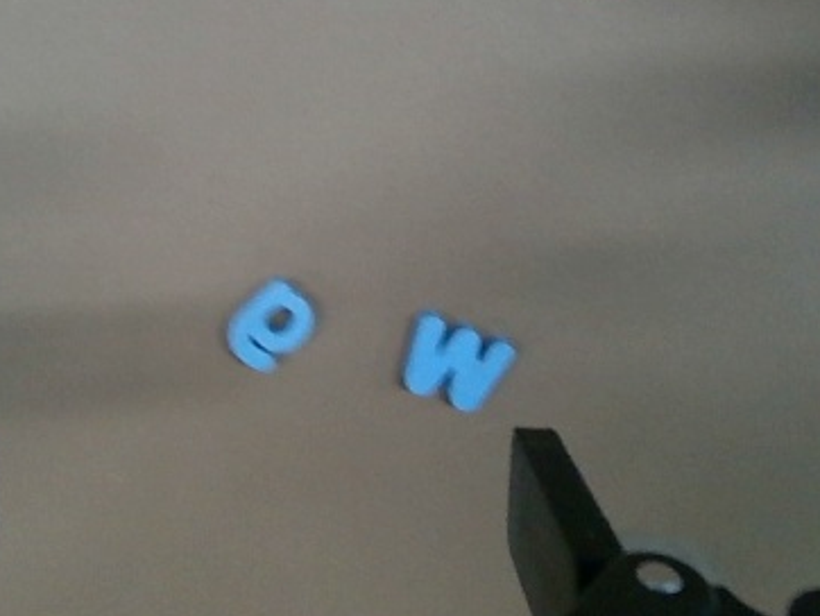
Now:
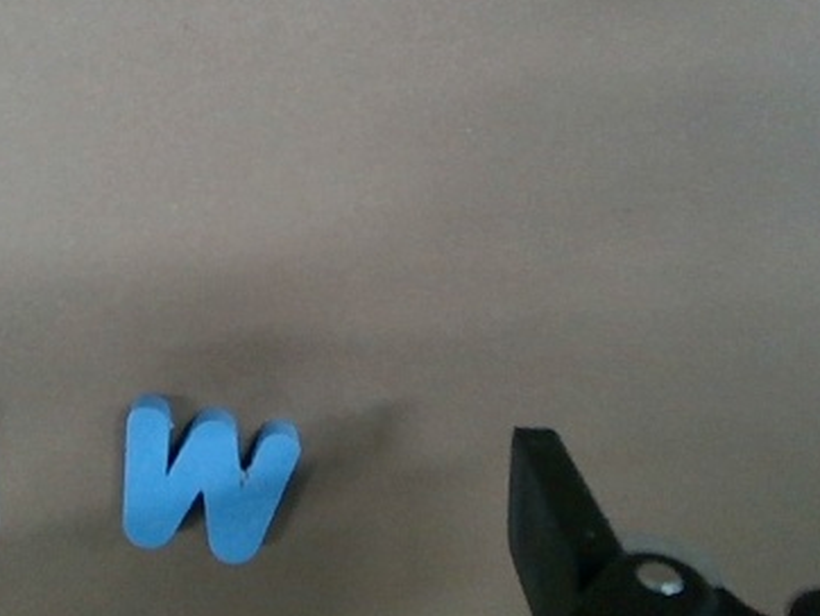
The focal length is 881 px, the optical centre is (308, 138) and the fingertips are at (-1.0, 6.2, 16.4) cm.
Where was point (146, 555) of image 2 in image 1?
[413, 397]
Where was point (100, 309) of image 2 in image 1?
[416, 257]
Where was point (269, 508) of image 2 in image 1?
[489, 385]
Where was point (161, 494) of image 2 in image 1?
[429, 364]
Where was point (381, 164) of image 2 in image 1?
[595, 201]
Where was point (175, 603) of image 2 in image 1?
[422, 427]
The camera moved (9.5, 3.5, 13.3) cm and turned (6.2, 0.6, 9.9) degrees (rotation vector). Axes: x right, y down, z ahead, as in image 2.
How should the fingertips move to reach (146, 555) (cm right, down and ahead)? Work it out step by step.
Same point in image 1: (413, 397)
Lens distortion: small
Corrected for the turn = (413, 397) rotated by (-6.2, -0.6, -9.9) degrees = (460, 481)
Shift in x = 460 − 146 = 314 px
Pixels from centre = 460 − 308 = 152 px
Depth = (focal length × move right − pixels from centre × move ahead) / shift = (881 × 9.5 − 152 × 13.3) / 314 = (8369.5 − 2021.6) / 314 = 6347.9 / 314 = 20.2 cm
Right of the camera ≈ -3.8 cm
Down from the camera ≈ 9.7 cm
From the fingertips = (right, down, depth) − fingertips = (-3.8, 9.7, 20.2) − (-1.0, 6.2, 16.4) = (-2.8, 3.5, 3.8) cm
Is that point where the fingertips would close? no
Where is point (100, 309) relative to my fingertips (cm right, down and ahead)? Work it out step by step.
Same point in image 1: (416, 257)
Lens distortion: small
Corrected for the turn = (416, 257) rotated by (-6.2, -0.6, -9.9) degrees = (436, 335)
Shift in x = 436 − 100 = 336 px
Pixels from centre = 436 − 308 = 128 px
Depth = (focal length × move right − pixels from centre × move ahead) / shift = (881 × 9.5 − 128 × 13.3) / 336 = (8369.5 − 1702.4) / 336 = 6667.1 / 336 = 19.8 cm
Right of the camera = (x − centre x) × depth / focal length = (100 − 308) × 19.8 / 881 = -4.7 cm
Down from the camera = (y − centre y) × depth / focal length = (309 − 138) × 19.8 / 881 = 3.8 cm
From the fingertips = (right, down, depth) − fingertips = (-4.7, 3.8, 19.8) − (-1.0, 6.2, 16.4) = (-3.7, -2.4, 3.4) cm
Is that point where the fingertips would close? no
